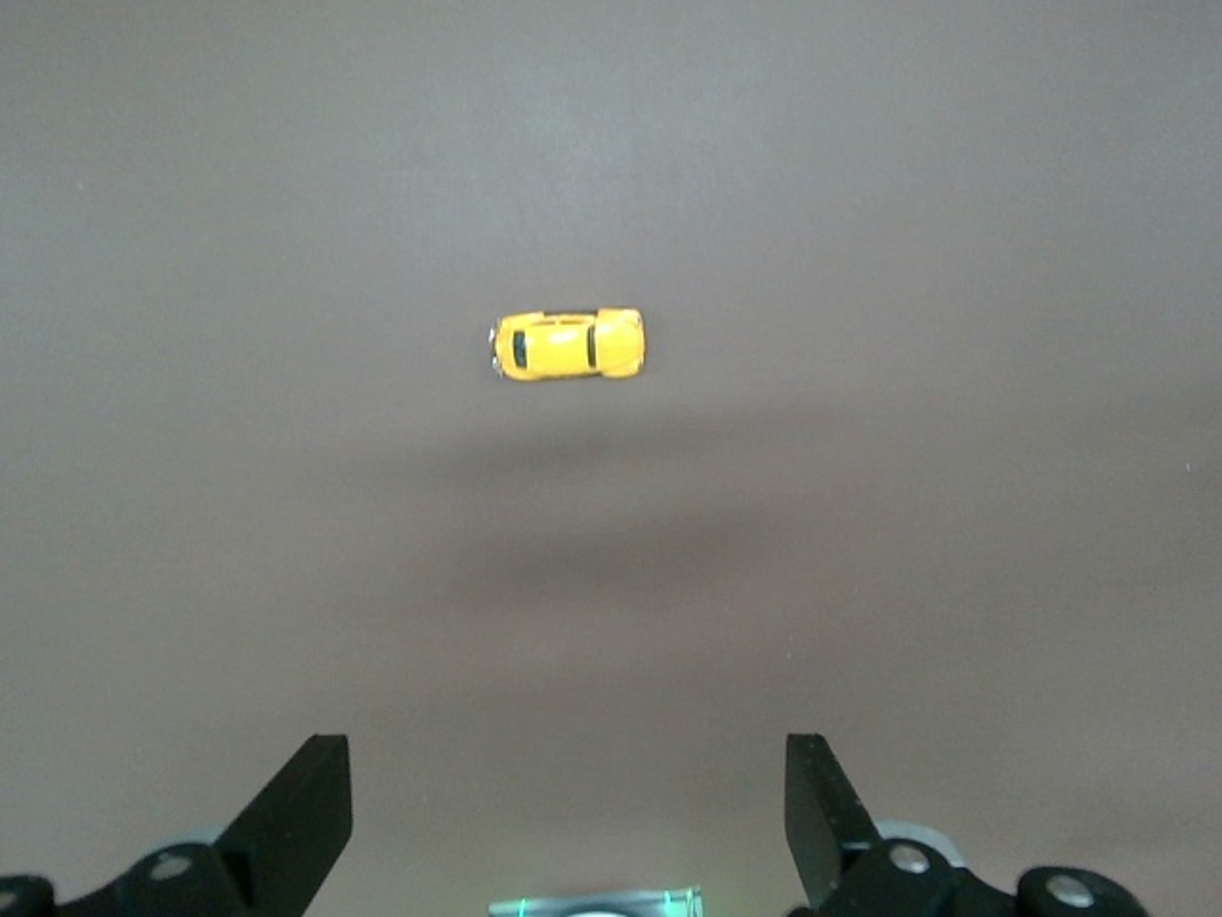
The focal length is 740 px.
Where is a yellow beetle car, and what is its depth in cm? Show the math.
Location: (537, 344)
Opposite edges: (491, 347), (644, 341)
Size in the image = √((644 − 491)² + (347 − 341)²) = 153 px
Real size ≈ 10.7 cm
Depth = focal length × real size ÷ size in the image = 740 × 10.7 ÷ 153 = 51.8 cm
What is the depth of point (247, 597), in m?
0.577
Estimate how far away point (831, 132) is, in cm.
49.6
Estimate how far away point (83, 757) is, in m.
0.609
